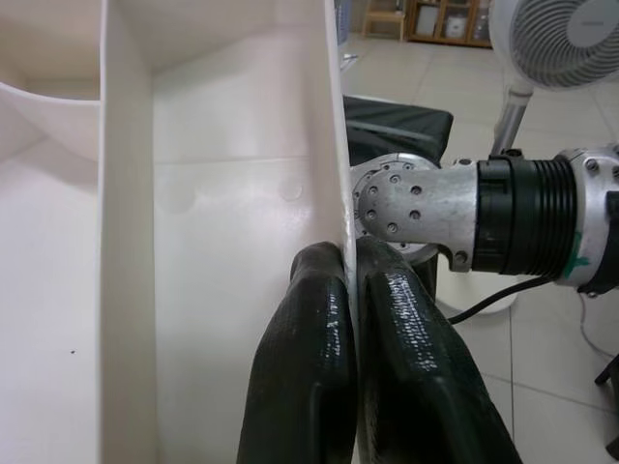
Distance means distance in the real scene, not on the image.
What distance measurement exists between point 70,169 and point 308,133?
0.123 meters

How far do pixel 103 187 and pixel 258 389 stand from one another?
84 millimetres

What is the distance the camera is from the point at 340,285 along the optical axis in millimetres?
70

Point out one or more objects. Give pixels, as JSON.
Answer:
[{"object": "fan", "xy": [556, 44]}]

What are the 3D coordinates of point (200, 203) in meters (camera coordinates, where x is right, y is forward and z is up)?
(-0.043, 0.151, 0.011)

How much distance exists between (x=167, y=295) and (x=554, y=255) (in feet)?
0.599

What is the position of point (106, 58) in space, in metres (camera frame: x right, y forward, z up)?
(-0.075, 0.144, 0.063)

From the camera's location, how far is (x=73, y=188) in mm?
187

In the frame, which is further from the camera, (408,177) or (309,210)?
(408,177)

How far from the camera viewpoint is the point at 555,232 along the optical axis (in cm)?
19.3

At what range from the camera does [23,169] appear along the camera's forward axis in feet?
0.650

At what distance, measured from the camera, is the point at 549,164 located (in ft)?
0.658

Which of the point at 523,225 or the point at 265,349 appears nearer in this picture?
the point at 265,349

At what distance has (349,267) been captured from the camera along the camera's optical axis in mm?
83

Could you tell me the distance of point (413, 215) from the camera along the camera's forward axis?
0.216 meters

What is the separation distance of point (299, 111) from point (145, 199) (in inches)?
2.85

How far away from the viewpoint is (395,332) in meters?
0.062

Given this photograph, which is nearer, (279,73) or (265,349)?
(265,349)
